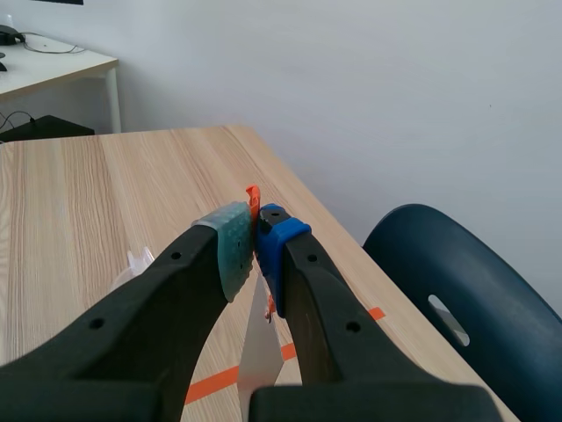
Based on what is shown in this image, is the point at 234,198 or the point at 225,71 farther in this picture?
the point at 225,71

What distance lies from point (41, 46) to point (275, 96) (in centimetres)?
85.0

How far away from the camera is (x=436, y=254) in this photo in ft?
2.08

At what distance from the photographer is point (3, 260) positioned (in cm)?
51.2

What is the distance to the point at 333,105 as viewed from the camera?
106.8 cm

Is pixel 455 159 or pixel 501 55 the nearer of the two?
pixel 501 55

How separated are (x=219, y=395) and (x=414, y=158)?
0.90m

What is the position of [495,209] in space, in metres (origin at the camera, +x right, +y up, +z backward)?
(0.651, -0.002, -1.060)

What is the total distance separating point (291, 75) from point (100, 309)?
108.5 centimetres

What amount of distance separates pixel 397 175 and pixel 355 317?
3.670 feet

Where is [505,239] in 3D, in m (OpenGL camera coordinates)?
(0.709, -0.099, -1.101)

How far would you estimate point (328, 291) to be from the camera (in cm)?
7.6

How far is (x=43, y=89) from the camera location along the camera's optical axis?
3.253 feet

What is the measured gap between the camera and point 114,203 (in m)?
0.65

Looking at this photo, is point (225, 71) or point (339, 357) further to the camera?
point (225, 71)

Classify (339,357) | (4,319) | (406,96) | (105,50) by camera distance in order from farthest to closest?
(105,50) > (406,96) > (4,319) > (339,357)

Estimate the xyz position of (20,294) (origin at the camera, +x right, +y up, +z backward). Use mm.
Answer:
(-374, -121, -476)

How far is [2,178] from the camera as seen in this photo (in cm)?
64.7

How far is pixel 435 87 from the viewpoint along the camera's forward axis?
92.8cm

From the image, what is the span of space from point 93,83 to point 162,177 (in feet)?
2.65

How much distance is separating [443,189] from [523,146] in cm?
24.7

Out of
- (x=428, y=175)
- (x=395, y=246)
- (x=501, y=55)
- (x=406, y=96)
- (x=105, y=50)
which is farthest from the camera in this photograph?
(x=105, y=50)

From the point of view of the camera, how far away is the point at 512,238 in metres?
1.09
